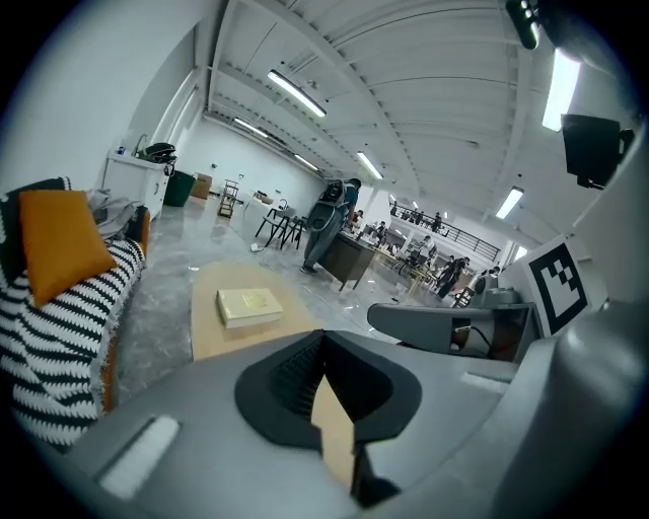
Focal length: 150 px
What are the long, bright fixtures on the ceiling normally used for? They are normally used for lighting the room.
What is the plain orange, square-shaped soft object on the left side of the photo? It is a cushion.
For this image, determine the depth of the person seen at <331, 227>. Reply in plain English. In this image, the depth of the person seen at <331, 227> is roughly 2.12 m.
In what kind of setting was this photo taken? A large indoor workspace.
Estimate the distance that separates the person seen at <331, 227> and the book seen at <249, 305>. Reply in plain English. The distance from the person seen at <331, 227> to the book seen at <249, 305> is 1.76 m.
